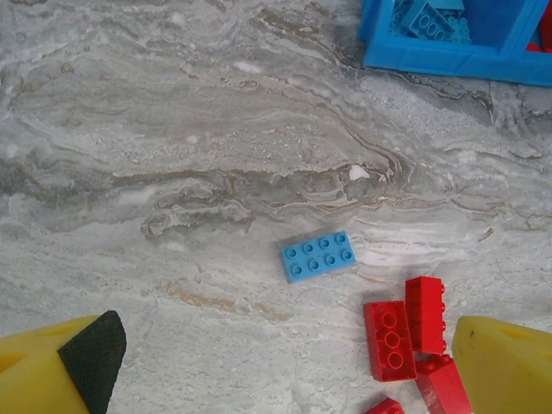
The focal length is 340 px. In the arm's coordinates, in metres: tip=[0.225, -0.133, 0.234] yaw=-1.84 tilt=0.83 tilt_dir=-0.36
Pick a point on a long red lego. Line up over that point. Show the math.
Long red lego: at (392, 357)
Where the gripper would land: (258, 340)
Offset right in the image ≈ 0.112 m
Offset up in the image ≈ -0.014 m
Image right, in the arm's axes = (cos(yaw), sin(yaw)) = (cos(-1.84), sin(-1.84)) = (-0.266, -0.964)
Image up, in the arm's axes = (-sin(yaw), cos(yaw)) = (0.964, -0.266)
Move = offset right * image right + offset up * image up = 0.112 * (-0.266, -0.964) + (-0.014) * (0.964, -0.266) = (-0.043, -0.104) m
New position = tip + move = (0.225, -0.133) + (-0.043, -0.104) = (0.182, -0.237) m
Length of the move = sqrt((-0.043)^2 + (-0.104)^2) = 0.113 m
Already lined up (within 0.02 m)? 0.113 >= 0.02, so no
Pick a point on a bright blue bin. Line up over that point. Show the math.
Bright blue bin: at (503, 26)
Where the gripper would land: (258, 340)
Offset right in the image ≈ 0.251 m
Offset up in the image ≈ 0.313 m
Image right, in the arm's axes = (cos(yaw), sin(yaw)) = (cos(-1.84), sin(-1.84)) = (-0.266, -0.964)
Image up, in the arm's axes = (-sin(yaw), cos(yaw)) = (0.964, -0.266)
Move = offset right * image right + offset up * image up = 0.251 * (-0.266, -0.964) + 0.313 * (0.964, -0.266) = (0.235, -0.325) m
New position = tip + move = (0.225, -0.133) + (0.235, -0.325) = (0.460, -0.458) m
Length of the move = sqrt(0.235^2 + (-0.325)^2) = 0.401 m
Already lined up (within 0.02 m)? 0.401 >= 0.02, so no
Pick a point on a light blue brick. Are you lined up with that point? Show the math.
Light blue brick: at (323, 254)
Where the gripper would land: (258, 340)
Offset right in the image ≈ 0.055 m
Offset up in the image ≈ 0.073 m
Image right, in the arm's axes = (cos(yaw), sin(yaw)) = (cos(-1.84), sin(-1.84)) = (-0.266, -0.964)
Image up, in the arm's axes = (-sin(yaw), cos(yaw)) = (0.964, -0.266)
Move = offset right * image right + offset up * image up = 0.055 * (-0.266, -0.964) + 0.073 * (0.964, -0.266) = (0.056, -0.072) m
New position = tip + move = (0.225, -0.133) + (0.056, -0.072) = (0.281, -0.205) m
Length of the move = sqrt(0.056^2 + (-0.072)^2) = 0.091 m
Lined up (within 0.02 m)? 0.091 >= 0.02, so no
